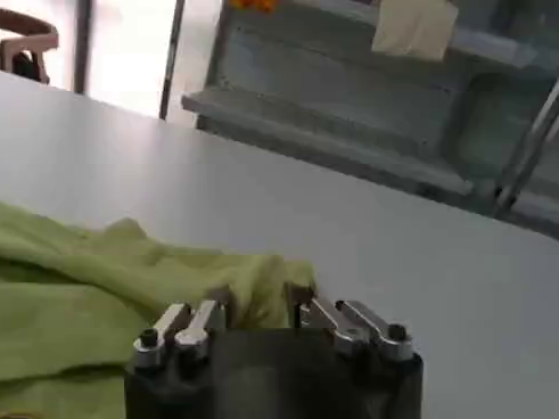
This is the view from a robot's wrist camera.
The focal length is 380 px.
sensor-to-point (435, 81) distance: 139.5 centimetres
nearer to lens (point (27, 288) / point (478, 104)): Point (27, 288)
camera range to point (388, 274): 36.1 centimetres
